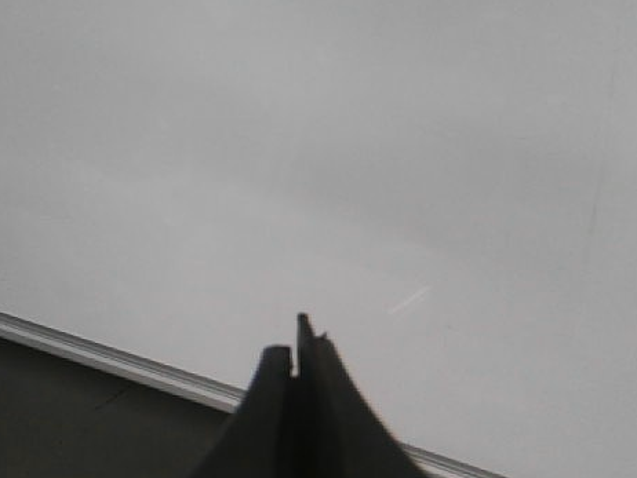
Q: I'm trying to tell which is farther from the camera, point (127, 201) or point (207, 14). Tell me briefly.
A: Point (127, 201) is further away.
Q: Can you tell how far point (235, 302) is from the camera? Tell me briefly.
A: The camera is 38.0 centimeters from point (235, 302).
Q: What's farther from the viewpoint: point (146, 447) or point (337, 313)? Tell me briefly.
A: Point (146, 447), it's more distant.
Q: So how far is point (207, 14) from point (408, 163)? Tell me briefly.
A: It comes to 12.0 centimeters.
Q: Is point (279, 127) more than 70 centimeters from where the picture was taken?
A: nope
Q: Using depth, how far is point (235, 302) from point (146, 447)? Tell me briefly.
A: Just about 78.7 centimeters.
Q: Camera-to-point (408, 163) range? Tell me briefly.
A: 31.9 centimeters.
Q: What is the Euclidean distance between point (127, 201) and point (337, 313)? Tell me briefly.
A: Around 13.2 centimeters.
